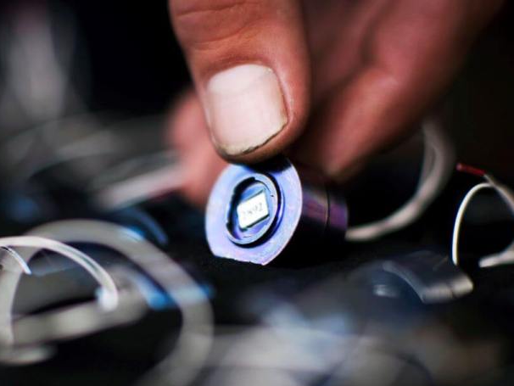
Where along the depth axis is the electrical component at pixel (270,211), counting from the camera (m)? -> about 0.166 meters
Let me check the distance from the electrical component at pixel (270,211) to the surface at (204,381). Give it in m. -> about 0.032 meters
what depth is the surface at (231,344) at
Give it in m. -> about 0.181 meters
